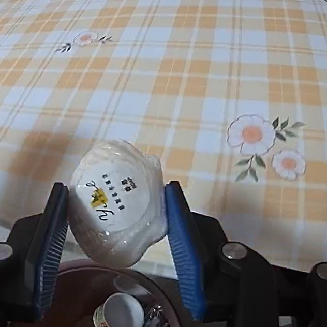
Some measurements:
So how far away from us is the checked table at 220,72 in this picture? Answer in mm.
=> About 289 mm
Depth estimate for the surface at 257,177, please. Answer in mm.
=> About 228 mm
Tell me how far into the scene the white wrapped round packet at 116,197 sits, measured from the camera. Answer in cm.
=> About 11.8 cm
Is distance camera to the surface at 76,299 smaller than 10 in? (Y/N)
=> N
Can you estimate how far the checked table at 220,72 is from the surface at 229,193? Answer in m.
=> About 0.124 m
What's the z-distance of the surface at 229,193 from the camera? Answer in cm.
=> About 22.5 cm
